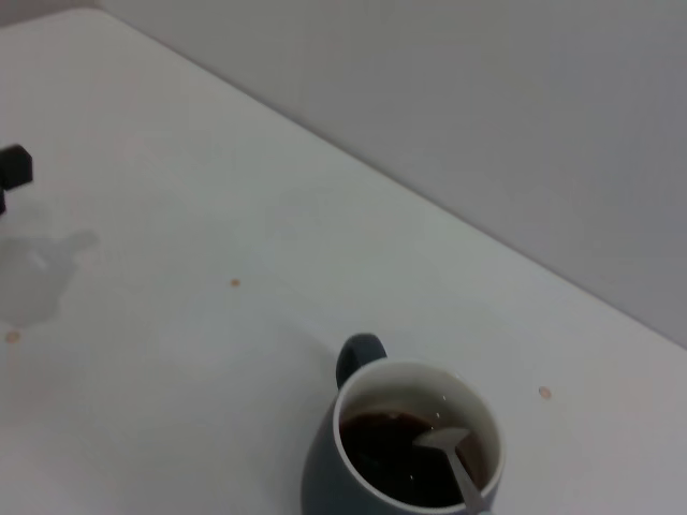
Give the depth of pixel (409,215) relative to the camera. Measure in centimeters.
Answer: Approximately 53 cm.
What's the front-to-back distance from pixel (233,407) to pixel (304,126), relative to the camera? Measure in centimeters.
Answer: Approximately 22 cm.
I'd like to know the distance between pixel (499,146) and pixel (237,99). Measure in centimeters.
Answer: Approximately 27 cm.
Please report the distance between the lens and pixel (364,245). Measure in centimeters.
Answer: Approximately 50 cm.
